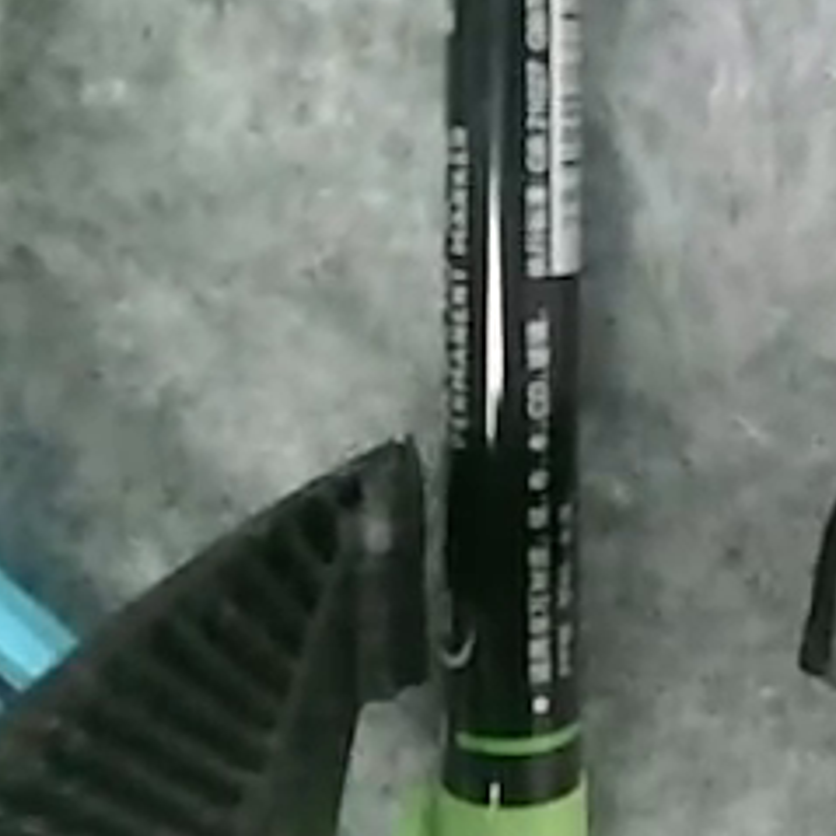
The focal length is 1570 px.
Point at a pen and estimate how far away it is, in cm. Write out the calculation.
Location: (512, 778)
Opposite edges: (445, 253), (578, 253)
Apparent size = 578 - 445 = 133 px
Real size ≈ 1.1 cm
Depth = focal length * real size / apparent size = 1570 * 1.1 / 133 = 13.0 cm
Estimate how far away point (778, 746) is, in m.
0.136
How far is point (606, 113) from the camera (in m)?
0.131
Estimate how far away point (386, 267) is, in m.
0.130
